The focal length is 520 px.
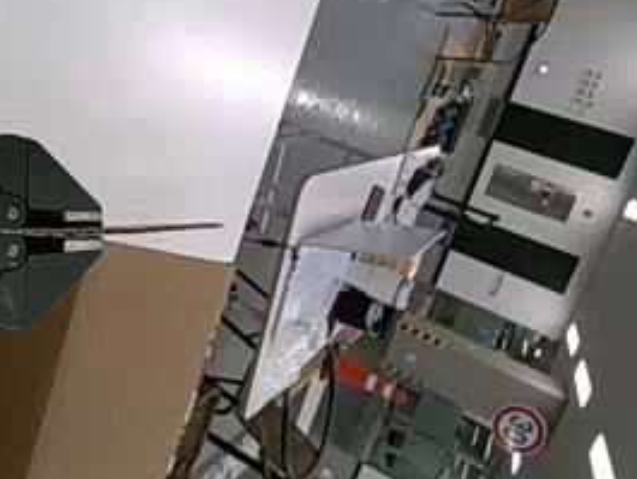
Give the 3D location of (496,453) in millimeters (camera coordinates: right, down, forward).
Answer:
(3379, 4080, 9978)

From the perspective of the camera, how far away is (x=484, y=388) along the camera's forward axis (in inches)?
302.20

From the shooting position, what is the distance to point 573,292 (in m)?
9.308

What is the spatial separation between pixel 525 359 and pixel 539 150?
3.850m

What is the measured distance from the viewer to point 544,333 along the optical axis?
955.4 cm

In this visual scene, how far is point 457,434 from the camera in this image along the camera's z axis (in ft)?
33.533

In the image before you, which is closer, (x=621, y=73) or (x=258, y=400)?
(x=258, y=400)

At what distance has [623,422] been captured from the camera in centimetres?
491.4

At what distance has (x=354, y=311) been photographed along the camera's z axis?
61.43 inches

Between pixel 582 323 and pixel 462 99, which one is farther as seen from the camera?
pixel 582 323

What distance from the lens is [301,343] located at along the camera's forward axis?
1311mm

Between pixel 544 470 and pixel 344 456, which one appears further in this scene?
pixel 344 456

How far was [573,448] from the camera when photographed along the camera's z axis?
6091 mm

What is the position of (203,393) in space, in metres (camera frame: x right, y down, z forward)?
(-0.360, 0.479, 1.619)

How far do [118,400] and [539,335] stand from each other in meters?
10.353

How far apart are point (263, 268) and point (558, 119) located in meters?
8.123

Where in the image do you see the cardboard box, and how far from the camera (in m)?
(126, 367), 0.257 m

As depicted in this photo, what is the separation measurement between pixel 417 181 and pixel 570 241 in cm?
855.9
